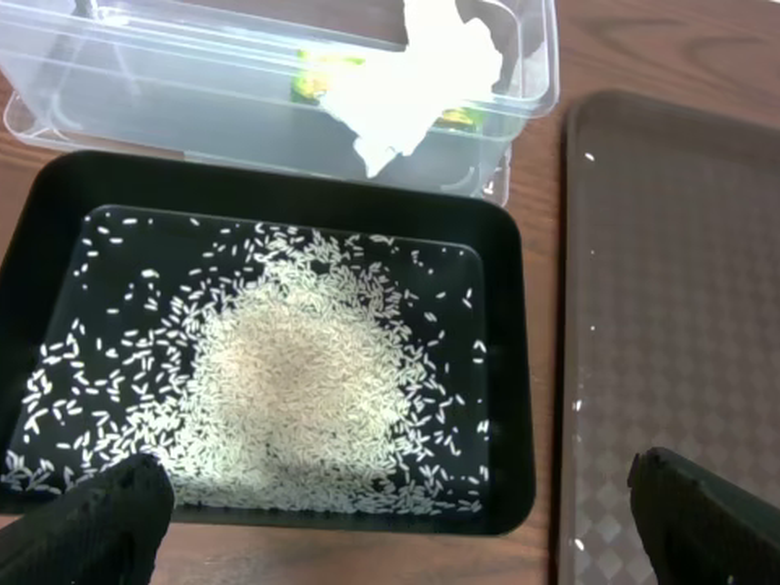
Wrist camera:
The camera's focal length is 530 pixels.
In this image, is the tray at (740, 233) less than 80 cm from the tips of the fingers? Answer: Yep
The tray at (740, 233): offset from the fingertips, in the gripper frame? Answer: 25.9 cm right, 6.0 cm down, 30.3 cm forward
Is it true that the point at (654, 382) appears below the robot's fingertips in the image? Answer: Nope
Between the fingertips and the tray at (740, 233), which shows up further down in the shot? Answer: The fingertips
